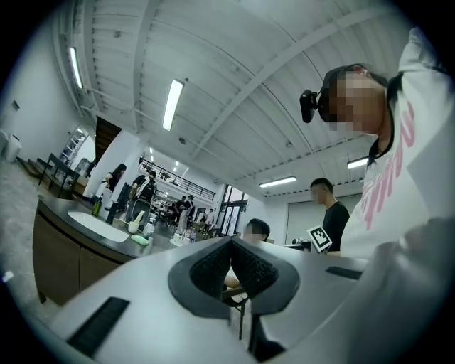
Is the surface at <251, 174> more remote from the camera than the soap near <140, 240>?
Yes
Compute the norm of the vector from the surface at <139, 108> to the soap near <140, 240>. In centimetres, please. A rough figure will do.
307 cm
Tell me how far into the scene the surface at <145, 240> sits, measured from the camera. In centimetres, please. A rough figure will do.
60 cm
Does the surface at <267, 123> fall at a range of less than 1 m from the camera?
No
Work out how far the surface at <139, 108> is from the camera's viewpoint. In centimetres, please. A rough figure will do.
187 cm
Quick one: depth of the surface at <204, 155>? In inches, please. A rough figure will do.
127 in
